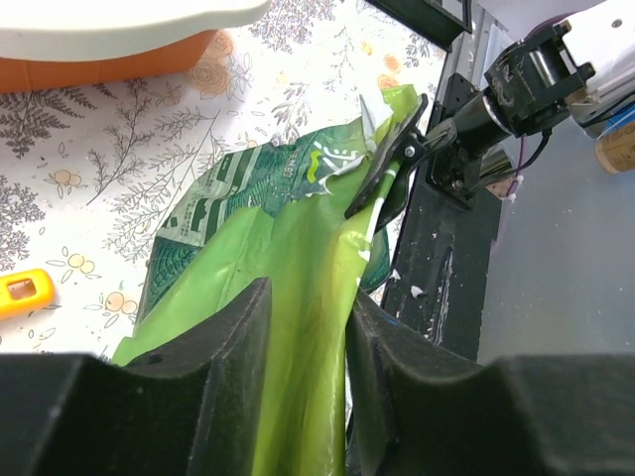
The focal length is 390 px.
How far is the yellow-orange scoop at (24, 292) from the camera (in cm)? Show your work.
Real span: about 2.2 cm
Edges: (19, 273), (29, 310)
Span in pixels = sqrt((29 - 19)^2 + (310 - 273)^2) = 38 px
Distance = focal length * real span / span in pixels = 390 * 2.2 / 38 = 22.6 cm
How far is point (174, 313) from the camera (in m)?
0.168
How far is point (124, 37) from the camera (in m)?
0.202
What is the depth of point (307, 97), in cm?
39.4
